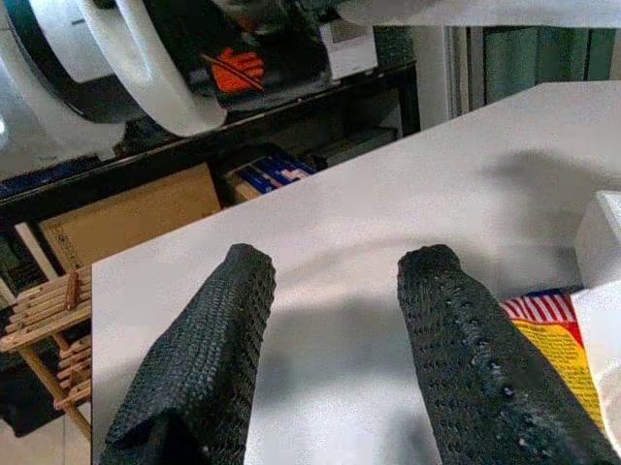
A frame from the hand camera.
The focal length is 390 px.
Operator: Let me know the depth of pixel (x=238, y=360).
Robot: Close to 0.066 meters.
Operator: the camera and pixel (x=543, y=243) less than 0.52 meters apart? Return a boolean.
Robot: true
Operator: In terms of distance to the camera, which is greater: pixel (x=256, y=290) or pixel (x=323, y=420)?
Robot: It would be pixel (x=323, y=420).
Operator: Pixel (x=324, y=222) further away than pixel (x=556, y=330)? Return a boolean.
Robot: true
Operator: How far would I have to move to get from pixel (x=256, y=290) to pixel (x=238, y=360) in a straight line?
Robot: Best guess: 0.020 meters.
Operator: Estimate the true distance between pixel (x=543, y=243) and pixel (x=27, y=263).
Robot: Just about 1.106 meters.
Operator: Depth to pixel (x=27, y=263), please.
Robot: The camera is 0.963 meters from pixel (x=27, y=263).
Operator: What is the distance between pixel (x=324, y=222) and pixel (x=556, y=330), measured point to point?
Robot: Close to 0.216 meters.
